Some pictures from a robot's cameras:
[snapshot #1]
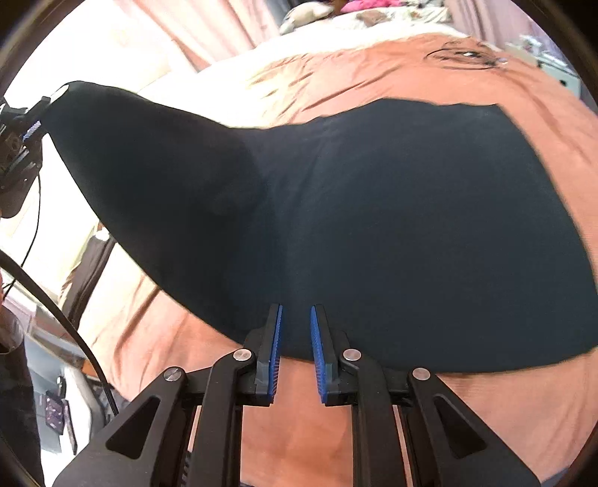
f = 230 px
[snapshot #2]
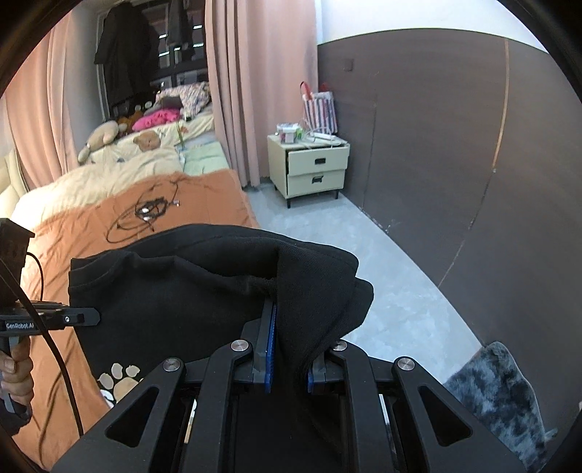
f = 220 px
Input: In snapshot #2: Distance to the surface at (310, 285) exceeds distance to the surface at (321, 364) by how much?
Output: 2.7 centimeters
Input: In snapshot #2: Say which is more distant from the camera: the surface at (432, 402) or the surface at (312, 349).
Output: the surface at (312, 349)
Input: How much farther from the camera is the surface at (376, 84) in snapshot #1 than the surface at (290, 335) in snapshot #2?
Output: 27.5 centimeters
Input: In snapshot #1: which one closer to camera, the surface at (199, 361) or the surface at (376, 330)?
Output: the surface at (376, 330)
